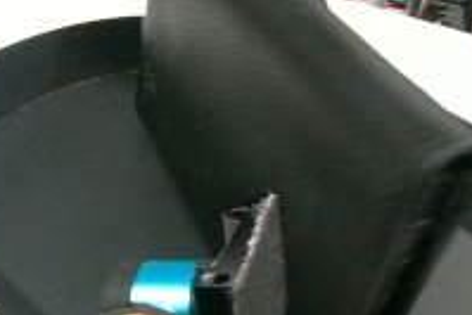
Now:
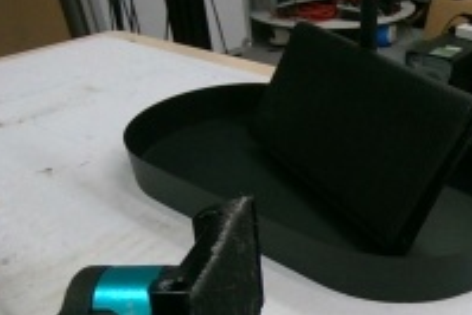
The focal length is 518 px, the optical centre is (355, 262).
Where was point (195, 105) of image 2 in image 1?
[56, 61]
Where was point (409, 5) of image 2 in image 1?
out of view
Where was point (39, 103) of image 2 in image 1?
out of view
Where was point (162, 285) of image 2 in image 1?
on the gripper
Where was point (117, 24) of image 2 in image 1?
out of view
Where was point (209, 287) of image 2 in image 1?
on the gripper
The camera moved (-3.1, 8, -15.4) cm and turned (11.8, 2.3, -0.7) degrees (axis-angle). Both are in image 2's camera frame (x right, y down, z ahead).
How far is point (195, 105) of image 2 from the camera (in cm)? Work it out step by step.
In image 1: (56, 61)
Lens distortion: small
With the camera's turn undone = (56, 61) rotated by (-11.8, -2.3, 0.7) degrees = (47, 169)
Disparity in x = 47 − 195 = -148 px
Pixels from centre = 47 − 355 = -308 px
Depth = (focal length × move right − pixels from centre × move ahead) ÷ disparity = (518 × (-3.1) − (-308) × (-15.4)) ÷ (-148) = (-1605.8 − 4743.2) ÷ (-148) = -6349 ÷ (-148) = 42.9 cm
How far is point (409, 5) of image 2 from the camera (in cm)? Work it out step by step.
In image 1: out of view, so can't triangulate
Depth by eye ≈ 309.9 cm
